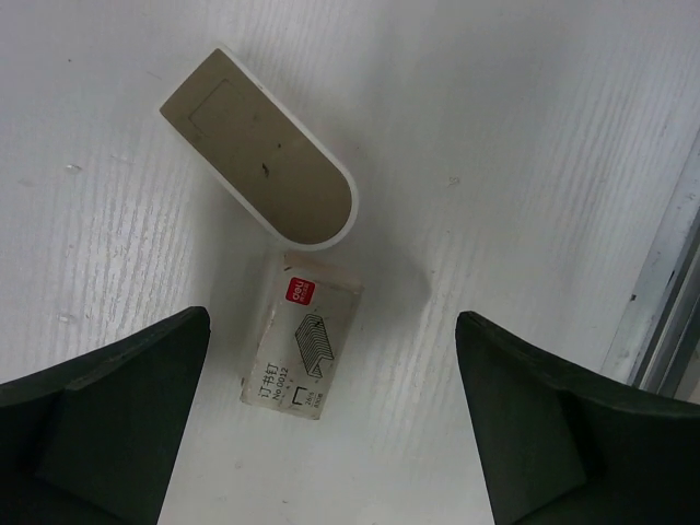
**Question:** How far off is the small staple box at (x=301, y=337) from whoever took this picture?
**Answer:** I'd estimate 14.7cm.

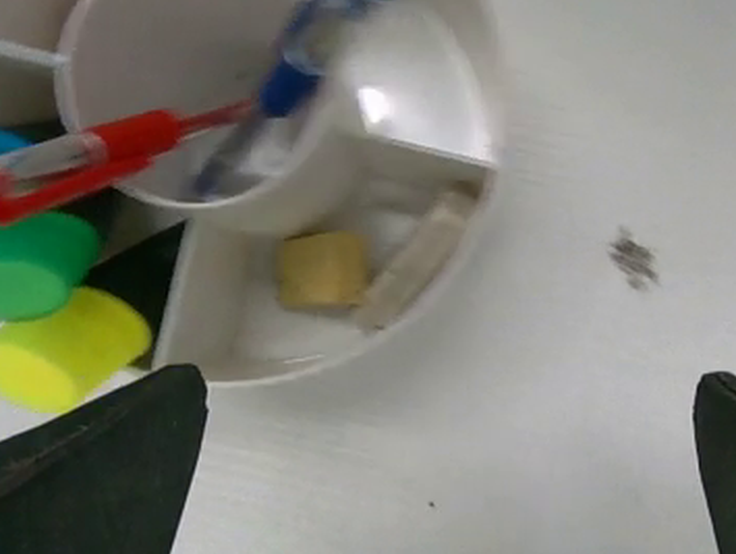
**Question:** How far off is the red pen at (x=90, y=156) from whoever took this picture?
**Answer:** I'd estimate 17.6cm.

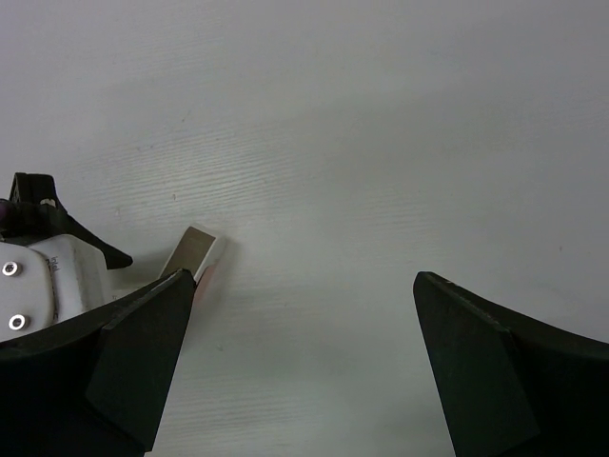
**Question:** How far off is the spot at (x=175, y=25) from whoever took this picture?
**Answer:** I'd estimate 33.4cm.

